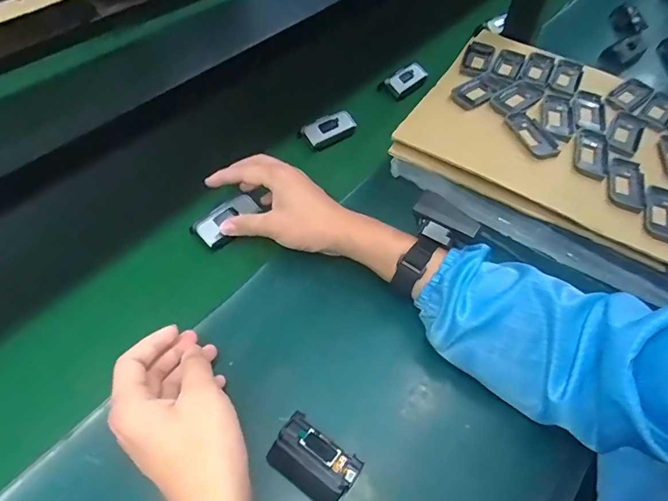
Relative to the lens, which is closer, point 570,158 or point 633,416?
point 633,416

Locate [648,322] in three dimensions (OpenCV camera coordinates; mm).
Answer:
(226, 52, 321)

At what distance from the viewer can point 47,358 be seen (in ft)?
1.653

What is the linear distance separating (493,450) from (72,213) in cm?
65.5

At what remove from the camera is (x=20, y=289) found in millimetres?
680

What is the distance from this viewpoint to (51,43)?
2.502 ft

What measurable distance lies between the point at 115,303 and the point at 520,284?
45.0 cm

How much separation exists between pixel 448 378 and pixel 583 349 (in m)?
0.128

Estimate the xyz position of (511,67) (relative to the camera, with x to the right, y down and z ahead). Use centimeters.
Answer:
(24.1, -24.8, 61.3)

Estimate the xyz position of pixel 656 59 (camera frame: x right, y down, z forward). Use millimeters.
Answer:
(566, -336, 785)

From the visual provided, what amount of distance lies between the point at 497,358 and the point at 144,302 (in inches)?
15.96

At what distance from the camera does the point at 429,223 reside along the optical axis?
1.430 ft

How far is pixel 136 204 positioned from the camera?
728mm

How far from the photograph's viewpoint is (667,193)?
49.3 cm

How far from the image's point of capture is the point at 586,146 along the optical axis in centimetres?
53.2

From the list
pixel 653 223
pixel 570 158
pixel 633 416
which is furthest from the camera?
pixel 570 158

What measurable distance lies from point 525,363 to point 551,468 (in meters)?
0.099

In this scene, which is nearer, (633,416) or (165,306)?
(633,416)

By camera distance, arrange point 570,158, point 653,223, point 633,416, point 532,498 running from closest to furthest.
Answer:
point 633,416
point 532,498
point 653,223
point 570,158

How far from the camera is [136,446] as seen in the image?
305 mm

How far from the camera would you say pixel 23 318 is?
67.9cm

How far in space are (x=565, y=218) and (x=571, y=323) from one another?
145mm

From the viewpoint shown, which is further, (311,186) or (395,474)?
(311,186)
